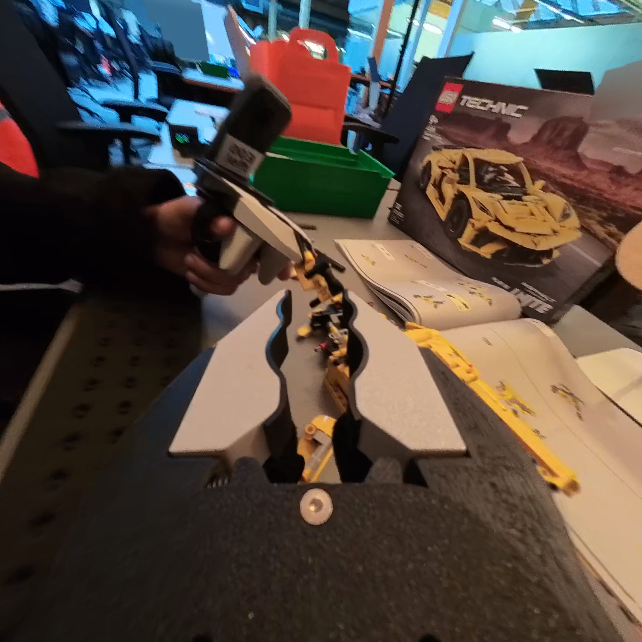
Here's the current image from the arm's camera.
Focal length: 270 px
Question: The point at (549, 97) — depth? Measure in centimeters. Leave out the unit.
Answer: 36.4

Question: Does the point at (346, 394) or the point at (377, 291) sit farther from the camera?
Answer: point at (377, 291)

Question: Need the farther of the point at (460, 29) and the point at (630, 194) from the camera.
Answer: point at (460, 29)

